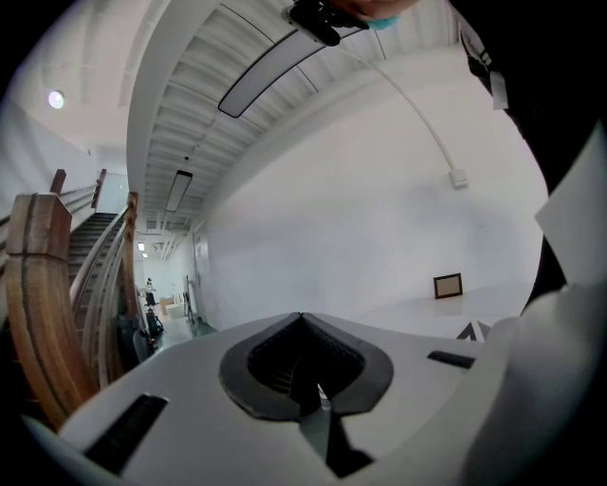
Please estimate how far the surface at column 295, row 224 lies from the white wall located at column 360, row 219.
1. 75 centimeters 2. 111 centimeters 3. 50 centimeters
3
In terms of depth, which comes first from the camera: the white wall located at column 360, row 219 or the surface at column 187, row 225?
1. the white wall located at column 360, row 219 2. the surface at column 187, row 225
1
is the surface at column 295, row 224 further away than 50 centimeters from cam
1. Yes 2. No
1
What's the range from the camera to the surface at column 289, row 258?
1. 41 centimeters 2. 115 centimeters 3. 24 centimeters 4. 69 centimeters
2
closer one? the surface at column 185, row 314 / the surface at column 260, row 209
1. the surface at column 185, row 314 2. the surface at column 260, row 209
2
How far away from the viewer does the surface at column 293, row 121 sit?
1. 114 centimeters 2. 195 centimeters
1
Depth to the surface at column 242, row 140, please.
1. 41 centimeters 2. 21 centimeters 3. 77 centimeters 4. 147 centimeters
4
